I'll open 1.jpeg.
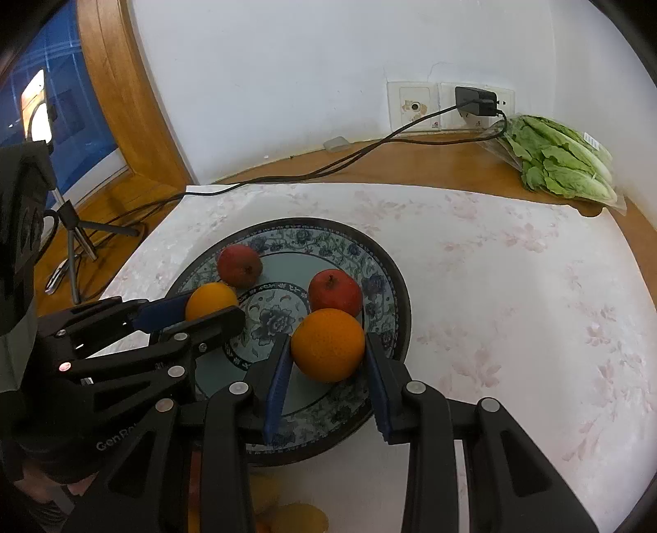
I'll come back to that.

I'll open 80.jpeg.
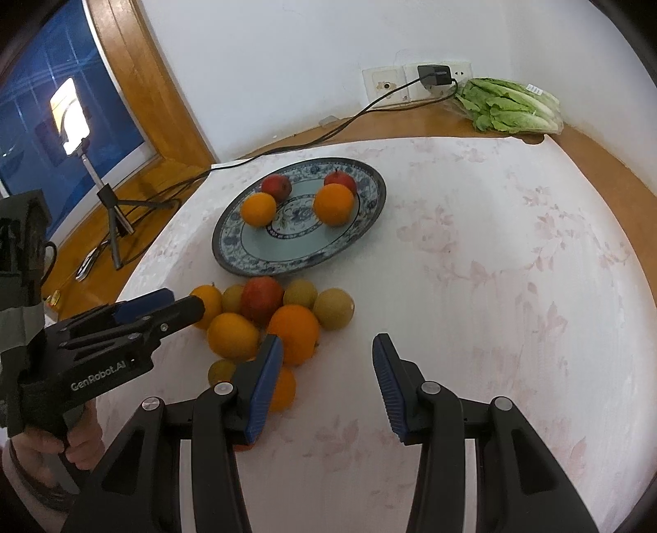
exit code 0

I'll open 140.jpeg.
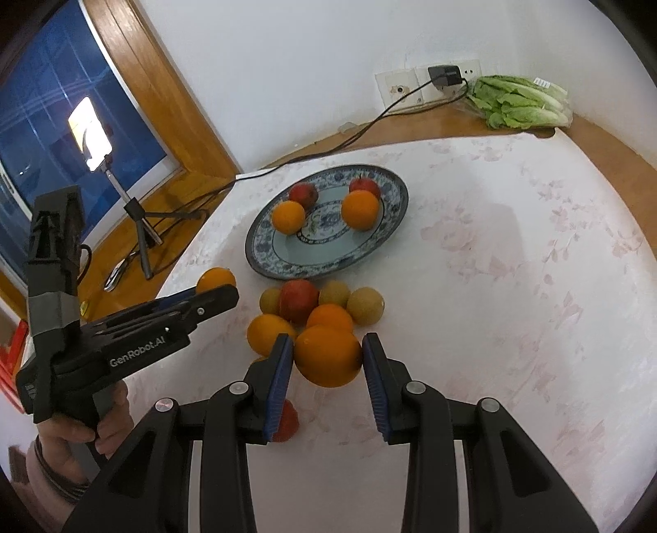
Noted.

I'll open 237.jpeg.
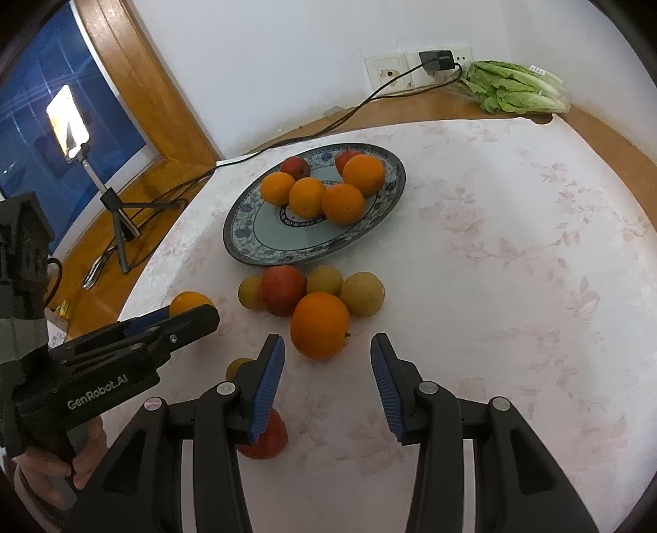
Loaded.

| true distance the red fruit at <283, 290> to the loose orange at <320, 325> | 4 cm. |
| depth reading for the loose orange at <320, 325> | 12 cm. |
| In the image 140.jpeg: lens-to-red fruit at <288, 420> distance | 13 cm. |
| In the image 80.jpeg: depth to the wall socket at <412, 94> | 40 cm. |
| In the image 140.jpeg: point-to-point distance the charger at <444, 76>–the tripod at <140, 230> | 64 cm. |
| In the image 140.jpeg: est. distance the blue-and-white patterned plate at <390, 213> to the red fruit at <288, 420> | 19 cm. |
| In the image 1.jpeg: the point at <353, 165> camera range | 30 cm. |
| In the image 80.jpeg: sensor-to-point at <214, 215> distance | 30 cm. |
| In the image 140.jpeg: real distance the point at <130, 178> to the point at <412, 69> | 82 cm. |
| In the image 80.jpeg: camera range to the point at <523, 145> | 24 cm. |
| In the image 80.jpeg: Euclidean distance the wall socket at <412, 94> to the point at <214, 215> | 45 cm. |
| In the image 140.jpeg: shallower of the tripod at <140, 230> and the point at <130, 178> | The tripod at <140, 230>. |
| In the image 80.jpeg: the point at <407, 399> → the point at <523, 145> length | 37 cm. |
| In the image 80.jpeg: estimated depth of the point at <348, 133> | 37 cm. |
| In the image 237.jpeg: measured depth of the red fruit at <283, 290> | 15 cm. |
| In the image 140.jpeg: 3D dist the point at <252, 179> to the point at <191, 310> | 36 cm. |
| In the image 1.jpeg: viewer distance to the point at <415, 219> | 21 cm. |
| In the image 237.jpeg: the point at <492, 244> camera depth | 15 cm. |
